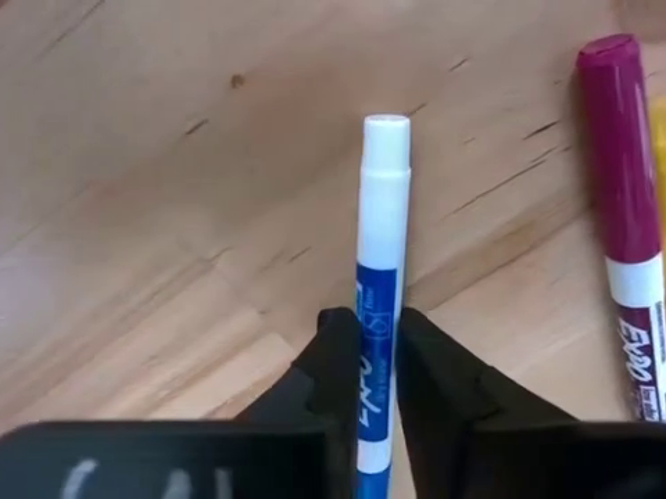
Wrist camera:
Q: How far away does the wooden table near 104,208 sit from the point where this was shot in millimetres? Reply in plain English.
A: The distance from the camera to the wooden table near 104,208 is 89 mm.
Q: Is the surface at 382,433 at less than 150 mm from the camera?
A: yep
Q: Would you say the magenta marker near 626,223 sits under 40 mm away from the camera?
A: nope
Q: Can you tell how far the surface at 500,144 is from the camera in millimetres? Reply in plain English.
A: The distance from the camera to the surface at 500,144 is 87 mm.
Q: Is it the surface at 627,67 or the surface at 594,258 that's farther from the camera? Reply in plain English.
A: Of the surface at 627,67 and the surface at 594,258, the camera is farther from the surface at 594,258.
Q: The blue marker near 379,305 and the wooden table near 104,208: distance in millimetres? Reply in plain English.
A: The blue marker near 379,305 and the wooden table near 104,208 are 58 mm apart.
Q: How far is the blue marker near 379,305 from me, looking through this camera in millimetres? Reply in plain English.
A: The blue marker near 379,305 lies at roughly 91 mm from the camera.
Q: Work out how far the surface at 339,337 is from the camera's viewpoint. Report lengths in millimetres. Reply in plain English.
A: The z-distance from the camera to the surface at 339,337 is 86 mm.
